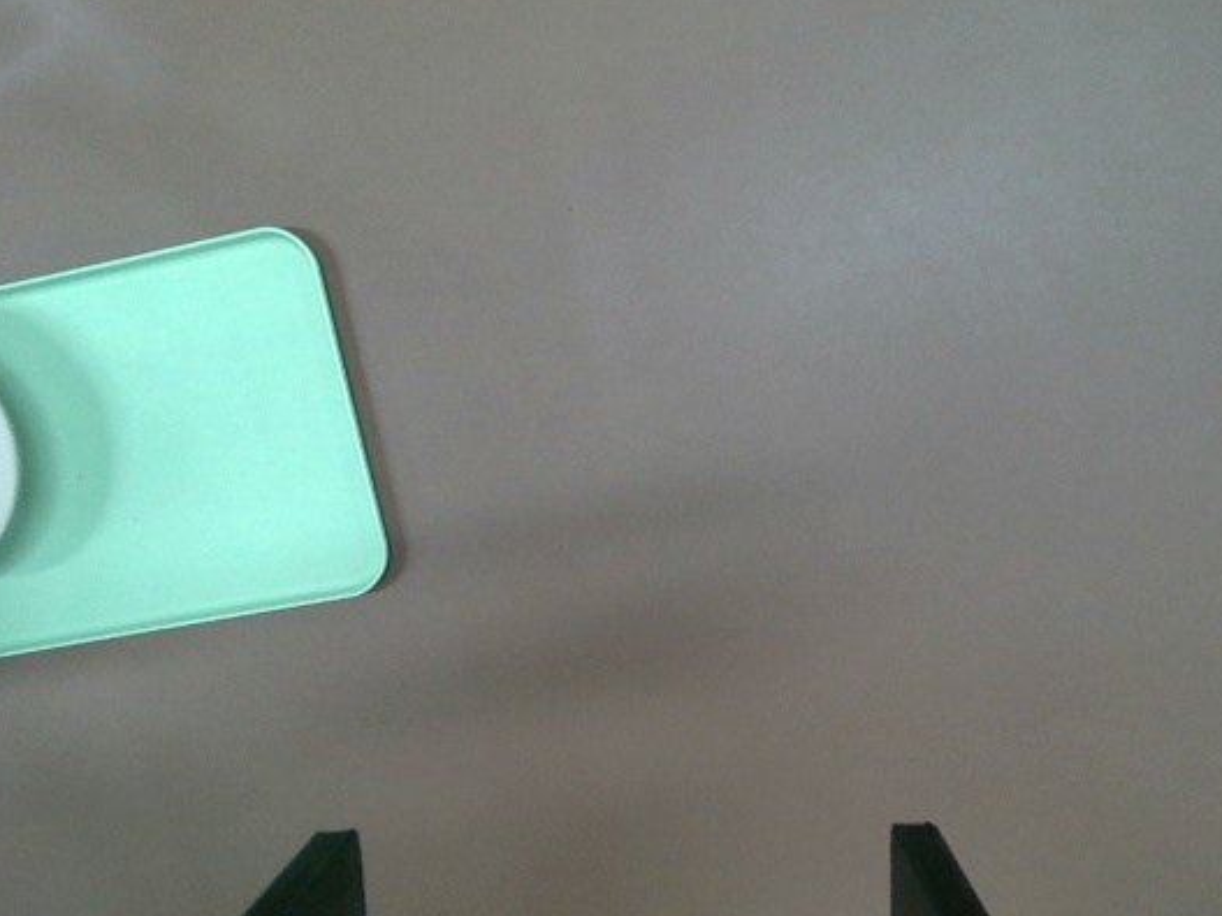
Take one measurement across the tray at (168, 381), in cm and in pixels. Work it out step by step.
Actual size ≈ 26.7 cm
Opposite edges: (106, 264), (169, 625)
Apparent size = √((169 − 106)² + (625 − 264)²) = 366 px
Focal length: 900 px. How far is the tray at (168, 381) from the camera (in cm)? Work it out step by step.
Distance = focal length × actual size ÷ apparent size = 900 × 26.7 ÷ 366 = 65.7 cm
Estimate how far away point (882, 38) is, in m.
0.56
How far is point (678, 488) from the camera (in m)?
0.63
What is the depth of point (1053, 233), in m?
0.58
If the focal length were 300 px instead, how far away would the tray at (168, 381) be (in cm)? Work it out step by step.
Distance = focal length × actual size ÷ apparent size = 300 × 26.7 ÷ 366 = 21.9 cm
